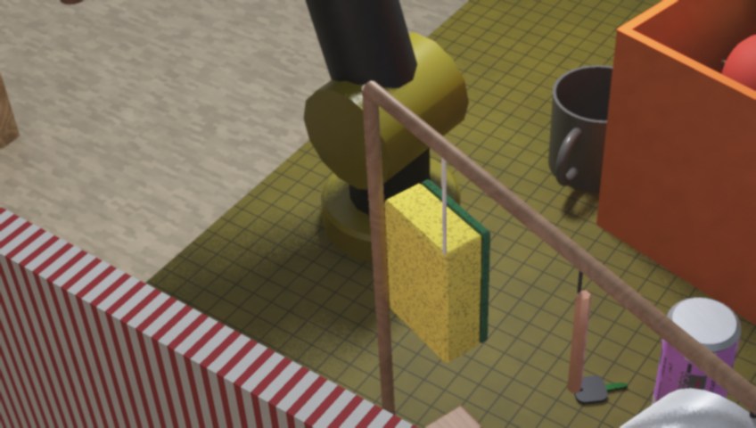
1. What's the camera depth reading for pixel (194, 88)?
That's 240.2cm.
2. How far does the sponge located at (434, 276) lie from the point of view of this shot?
Somewhere near 73.4cm.
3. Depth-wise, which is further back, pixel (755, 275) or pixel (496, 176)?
The more distant is pixel (496, 176).
